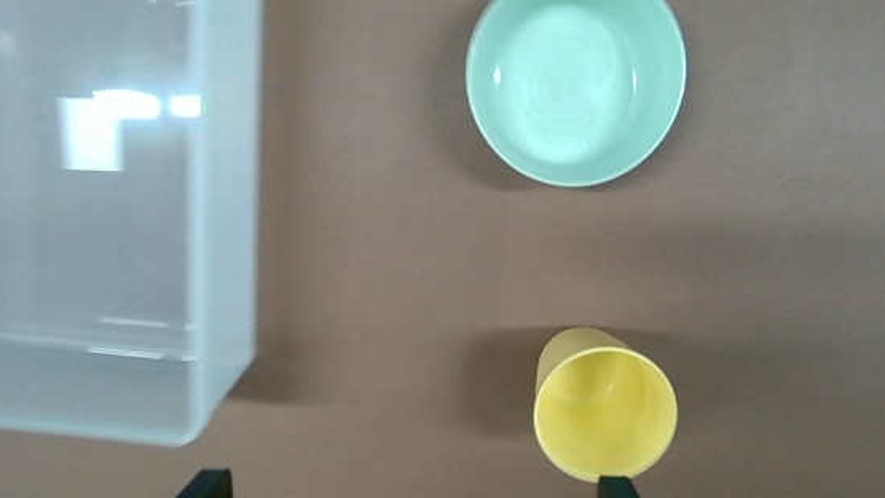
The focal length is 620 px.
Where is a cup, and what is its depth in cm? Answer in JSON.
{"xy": [603, 396], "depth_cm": 40.6}
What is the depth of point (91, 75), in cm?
39.2
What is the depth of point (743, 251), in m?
0.394
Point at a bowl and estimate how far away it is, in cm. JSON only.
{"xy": [574, 53], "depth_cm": 37.5}
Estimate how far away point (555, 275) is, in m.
0.402
